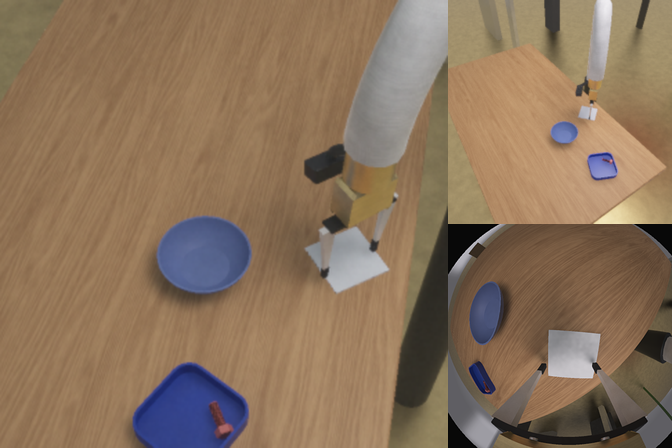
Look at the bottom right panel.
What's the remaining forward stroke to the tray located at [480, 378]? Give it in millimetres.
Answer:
10 mm
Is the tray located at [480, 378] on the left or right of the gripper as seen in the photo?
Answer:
Left
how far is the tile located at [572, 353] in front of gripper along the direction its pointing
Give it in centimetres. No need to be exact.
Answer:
1 cm
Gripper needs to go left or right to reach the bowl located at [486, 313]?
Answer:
Left
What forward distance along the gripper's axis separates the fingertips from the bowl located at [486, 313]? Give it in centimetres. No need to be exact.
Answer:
1 cm
